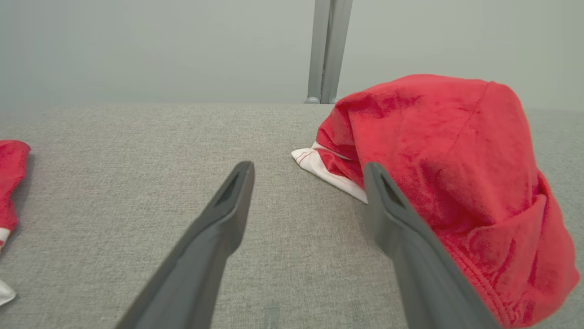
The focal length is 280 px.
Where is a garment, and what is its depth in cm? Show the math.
Location: (434, 125)
Opposite edges: (360, 92), (574, 261)
Size in pixels = √((574 − 360)² + (261 − 92)²) = 273 px
Physical size ≈ 16.4 cm
Distance from the camera = focal length × physical size / size in pixels = 280 × 16.4 / 273 = 16.8 cm
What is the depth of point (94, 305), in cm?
14.8
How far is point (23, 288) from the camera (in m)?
0.15
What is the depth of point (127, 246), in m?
0.18
